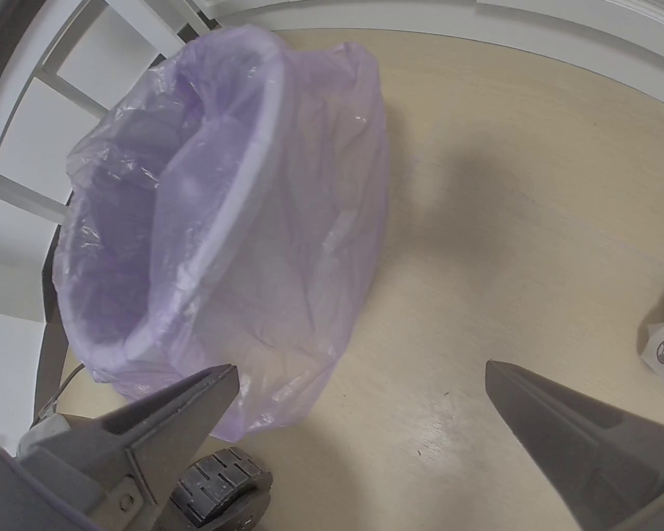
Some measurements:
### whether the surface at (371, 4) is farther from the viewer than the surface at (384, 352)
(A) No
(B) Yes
(B) Yes

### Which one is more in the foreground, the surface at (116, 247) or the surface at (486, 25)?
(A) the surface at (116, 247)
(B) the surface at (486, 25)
(A) the surface at (116, 247)

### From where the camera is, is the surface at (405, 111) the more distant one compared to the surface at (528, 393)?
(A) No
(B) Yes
(B) Yes

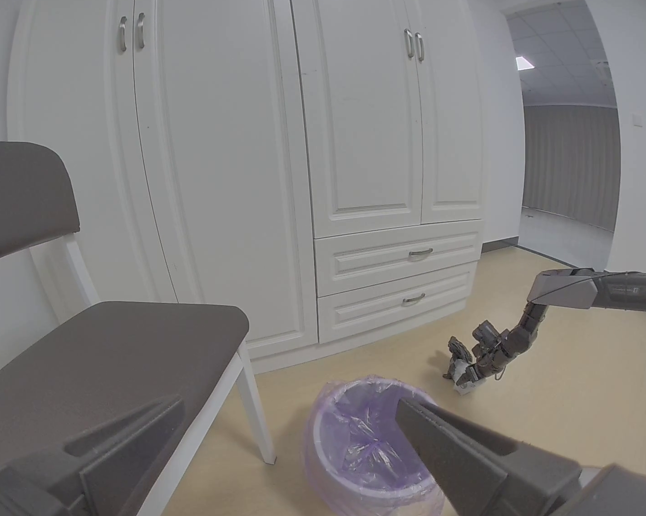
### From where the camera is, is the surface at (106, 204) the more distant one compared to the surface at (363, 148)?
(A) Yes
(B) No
(B) No

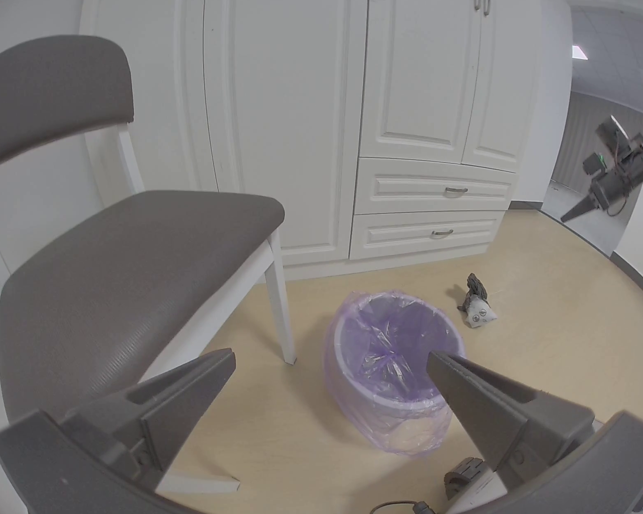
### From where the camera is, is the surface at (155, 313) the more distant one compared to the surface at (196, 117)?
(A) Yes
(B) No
(B) No

